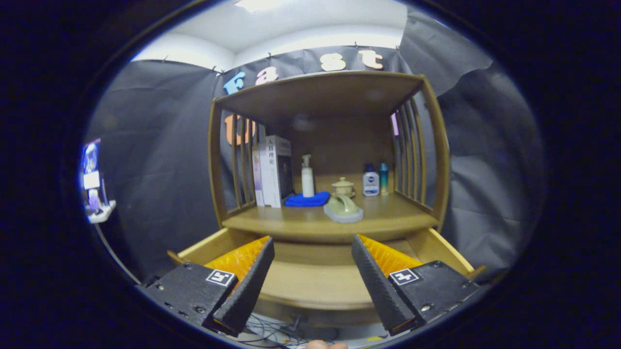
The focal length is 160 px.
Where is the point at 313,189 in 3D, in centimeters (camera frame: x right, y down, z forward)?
(-0.5, 5.9, 61.6)

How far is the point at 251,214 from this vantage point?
1.444 feet

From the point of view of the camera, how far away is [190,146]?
0.900 metres

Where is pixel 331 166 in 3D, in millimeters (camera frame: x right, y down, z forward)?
(66, -50, 636)

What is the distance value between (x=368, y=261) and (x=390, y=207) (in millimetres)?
377

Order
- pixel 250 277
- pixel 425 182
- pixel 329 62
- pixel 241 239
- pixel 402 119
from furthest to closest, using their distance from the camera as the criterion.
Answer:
pixel 329 62, pixel 402 119, pixel 241 239, pixel 425 182, pixel 250 277

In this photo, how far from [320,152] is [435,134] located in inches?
17.94

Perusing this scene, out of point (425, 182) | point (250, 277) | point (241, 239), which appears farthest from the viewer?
point (241, 239)

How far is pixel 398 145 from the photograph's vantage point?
1.752 feet

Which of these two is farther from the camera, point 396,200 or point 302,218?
point 396,200

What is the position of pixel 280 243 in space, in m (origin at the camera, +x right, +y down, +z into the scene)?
(-0.108, 0.241, 0.441)

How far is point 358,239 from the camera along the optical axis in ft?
0.427

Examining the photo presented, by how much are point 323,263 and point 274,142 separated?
0.441 metres

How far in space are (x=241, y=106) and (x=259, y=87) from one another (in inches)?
5.25

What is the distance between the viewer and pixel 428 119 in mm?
742

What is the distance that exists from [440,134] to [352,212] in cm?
28.7

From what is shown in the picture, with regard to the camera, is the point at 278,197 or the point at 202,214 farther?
the point at 202,214

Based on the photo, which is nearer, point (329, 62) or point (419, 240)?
point (419, 240)

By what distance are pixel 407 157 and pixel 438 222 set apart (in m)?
0.272

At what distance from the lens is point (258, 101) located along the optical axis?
1.327ft

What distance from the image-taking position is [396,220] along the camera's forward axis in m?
0.320

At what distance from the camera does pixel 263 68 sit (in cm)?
101.7

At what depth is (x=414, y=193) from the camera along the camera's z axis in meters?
0.401
